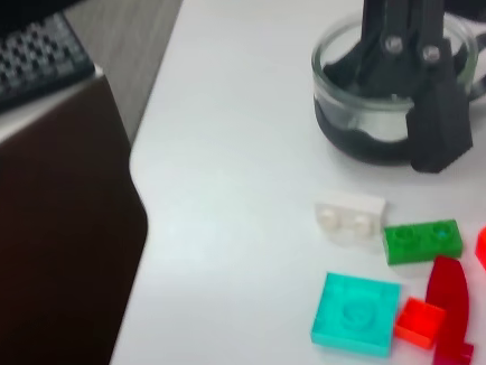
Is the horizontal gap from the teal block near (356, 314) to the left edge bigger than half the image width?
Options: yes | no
yes
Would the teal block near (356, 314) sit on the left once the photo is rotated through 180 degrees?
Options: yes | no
yes
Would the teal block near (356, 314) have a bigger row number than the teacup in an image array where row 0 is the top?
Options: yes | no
yes
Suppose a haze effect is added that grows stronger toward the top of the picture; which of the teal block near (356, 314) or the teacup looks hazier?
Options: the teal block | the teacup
the teacup
